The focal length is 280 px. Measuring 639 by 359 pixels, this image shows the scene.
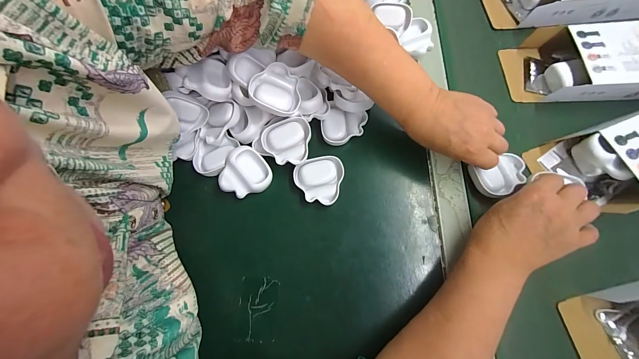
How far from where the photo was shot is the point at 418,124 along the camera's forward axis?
1.015 ft

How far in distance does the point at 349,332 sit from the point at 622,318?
29.7cm

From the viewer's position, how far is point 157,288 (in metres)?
0.239

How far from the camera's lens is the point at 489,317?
0.247 m

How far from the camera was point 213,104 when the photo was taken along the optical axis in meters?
0.375

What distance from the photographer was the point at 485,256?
0.908 ft

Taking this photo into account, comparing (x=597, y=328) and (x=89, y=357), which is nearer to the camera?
(x=89, y=357)

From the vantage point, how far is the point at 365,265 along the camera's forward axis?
0.333 meters

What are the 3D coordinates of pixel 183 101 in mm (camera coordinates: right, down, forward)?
(-166, -95, 338)

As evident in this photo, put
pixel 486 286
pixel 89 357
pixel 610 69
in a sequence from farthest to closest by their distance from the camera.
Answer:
pixel 610 69, pixel 486 286, pixel 89 357

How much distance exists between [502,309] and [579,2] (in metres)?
0.445

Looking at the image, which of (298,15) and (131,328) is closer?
(131,328)

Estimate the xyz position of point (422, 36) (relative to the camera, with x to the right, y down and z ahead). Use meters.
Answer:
(0.155, -0.214, 0.415)

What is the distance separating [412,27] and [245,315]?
1.536ft

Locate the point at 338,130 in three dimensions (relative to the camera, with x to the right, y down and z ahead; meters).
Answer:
(0.026, -0.066, 0.373)

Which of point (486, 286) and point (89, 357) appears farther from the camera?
point (486, 286)

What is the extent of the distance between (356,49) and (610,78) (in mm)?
332

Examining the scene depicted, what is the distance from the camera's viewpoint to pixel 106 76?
0.597 feet

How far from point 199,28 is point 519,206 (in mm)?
347

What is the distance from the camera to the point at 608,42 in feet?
1.179

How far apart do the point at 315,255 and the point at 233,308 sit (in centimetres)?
11.0

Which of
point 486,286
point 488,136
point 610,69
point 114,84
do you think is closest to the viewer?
point 114,84

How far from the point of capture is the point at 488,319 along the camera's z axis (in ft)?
0.809
